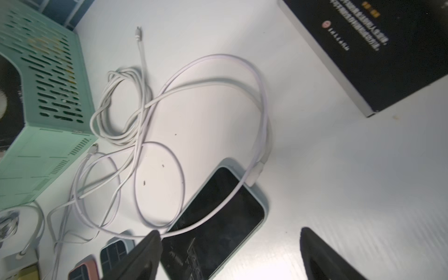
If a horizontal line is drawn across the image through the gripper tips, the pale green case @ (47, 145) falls above it.
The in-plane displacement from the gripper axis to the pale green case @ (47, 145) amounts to 310 mm to the left and 32 mm down.
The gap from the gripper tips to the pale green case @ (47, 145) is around 358 mm.
